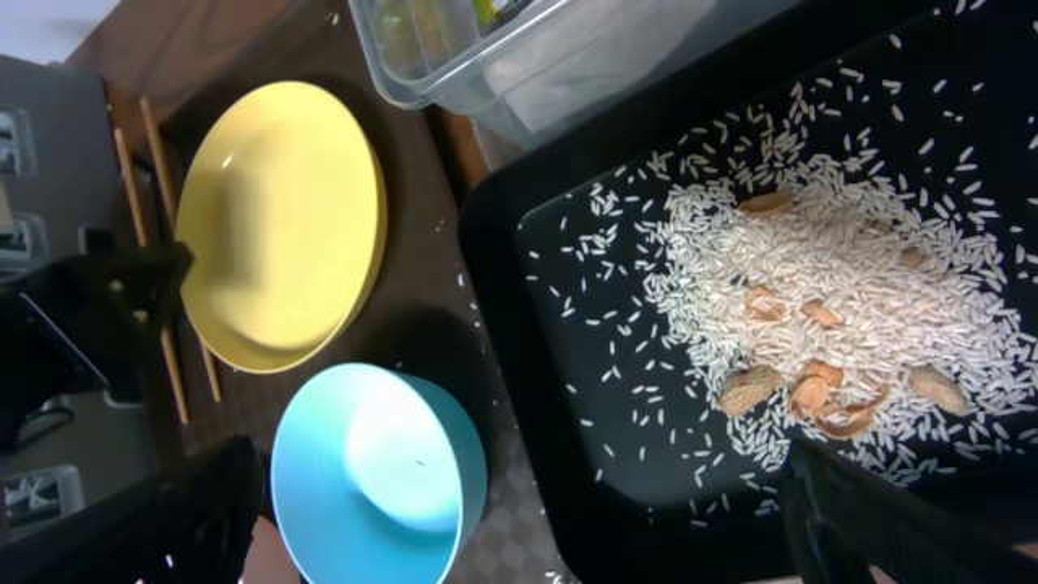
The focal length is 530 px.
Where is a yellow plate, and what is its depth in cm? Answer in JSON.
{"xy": [283, 201], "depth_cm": 34.5}
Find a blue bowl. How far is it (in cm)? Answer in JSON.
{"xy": [380, 463], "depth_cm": 29.8}
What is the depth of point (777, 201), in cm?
21.7
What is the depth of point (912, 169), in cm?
19.7
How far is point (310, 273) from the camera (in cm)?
33.2
